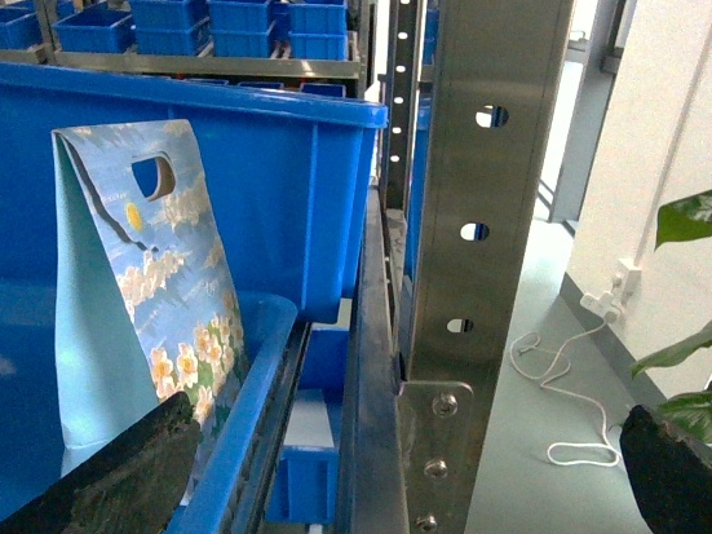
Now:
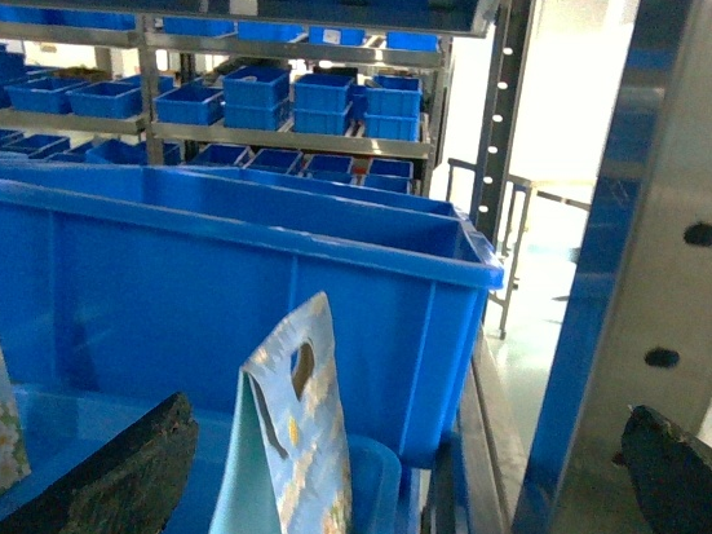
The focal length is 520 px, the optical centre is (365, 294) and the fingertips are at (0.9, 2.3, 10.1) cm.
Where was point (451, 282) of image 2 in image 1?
[332, 122]
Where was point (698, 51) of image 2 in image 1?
out of view
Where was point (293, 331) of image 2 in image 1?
[140, 137]
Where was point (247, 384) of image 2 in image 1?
[62, 147]
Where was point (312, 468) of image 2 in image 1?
[176, 278]
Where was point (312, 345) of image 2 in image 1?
[170, 162]
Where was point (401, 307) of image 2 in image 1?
[286, 155]
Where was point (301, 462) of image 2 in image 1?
[158, 262]
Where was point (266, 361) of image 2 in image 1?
[90, 136]
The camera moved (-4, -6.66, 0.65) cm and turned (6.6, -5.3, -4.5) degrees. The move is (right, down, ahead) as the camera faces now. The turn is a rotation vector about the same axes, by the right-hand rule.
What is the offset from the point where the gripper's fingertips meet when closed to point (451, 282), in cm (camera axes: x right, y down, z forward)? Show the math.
Same point in image 1: (332, 122)
Lens distortion: small
With the camera's turn undone = (332, 122) rotated by (-6.6, 5.3, 4.5) degrees = (391, 186)
Disparity in y = 186 − 282 = -96 px
Pixels from centre = 186 − 294 = -108 px
Depth = (focal length × move down − pixels from centre × move ahead) ÷ disparity = (520 × (-6.66) − (-108) × 0.65) ÷ (-96) = (-3463.2 − (-70.2)) ÷ (-96) = -3393 ÷ (-96) = 35.3 cm
Right of the camera = (x − centre x) × depth ÷ focal length = (451 − 365) × 35.3 ÷ 520 = 5.8 cm
Down from the camera = (y − centre y) × depth ÷ focal length = (282 − 294) × 35.3 ÷ 520 = -0.8 cm
Offset = (right, down, depth) − fingertips = (5.8, -0.8, 35.3) − (0.9, 2.3, 10.1) = (4.9, -3.1, 25.2) cm
Would closing now pinch that exact spot? no
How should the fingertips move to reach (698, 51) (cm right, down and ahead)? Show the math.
Same point in image 1: out of view, so can't triangulate
Depth ≈ 16.5 cm
Right of the camera = (x − centre x) × depth ÷ focal length = (698 − 365) × 16.5 ÷ 520 = 10.6 cm
Down from the camera = (y − centre y) × depth ÷ focal length = (51 − 294) × 16.5 ÷ 520 = -7.7 cm
Offset = (right, down, depth) − fingertips = (10.6, -7.7, 16.5) − (0.9, 2.3, 10.1) = (9.7, -10.0, 6.4) cm
Would closing now pinch that exact spot? no
